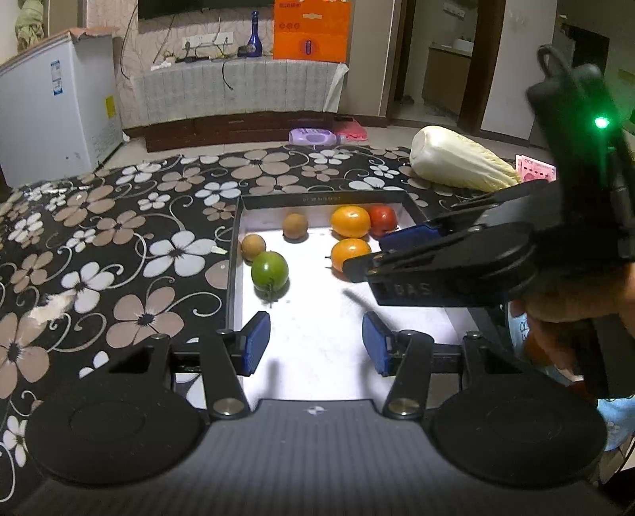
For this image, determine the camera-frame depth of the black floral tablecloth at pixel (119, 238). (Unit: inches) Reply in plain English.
In this image, the depth of the black floral tablecloth at pixel (119, 238) is roughly 11.0 inches.
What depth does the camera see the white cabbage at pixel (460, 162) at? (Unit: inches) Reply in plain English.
The white cabbage at pixel (460, 162) lies at roughly 14.9 inches from the camera.
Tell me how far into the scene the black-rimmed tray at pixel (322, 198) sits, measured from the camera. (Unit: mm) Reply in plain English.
Seen from the camera, the black-rimmed tray at pixel (322, 198) lies at a depth of 293 millimeters.
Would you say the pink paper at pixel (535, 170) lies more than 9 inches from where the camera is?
yes
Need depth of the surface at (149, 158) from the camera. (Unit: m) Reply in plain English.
The camera is separated from the surface at (149, 158) by 1.488 meters.
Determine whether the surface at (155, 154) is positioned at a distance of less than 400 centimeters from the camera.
yes
